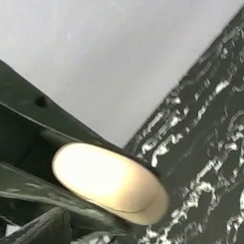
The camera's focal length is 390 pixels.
(1) The case located at (103, 181) width in metres? Number only.
Solution: 0.025
(2) What's the range from the camera to the case located at (103, 181) in metres? Number only.
Solution: 0.166
(3) What size is the case located at (103, 181) along its longest edge in metres? Number only.
Solution: 0.058
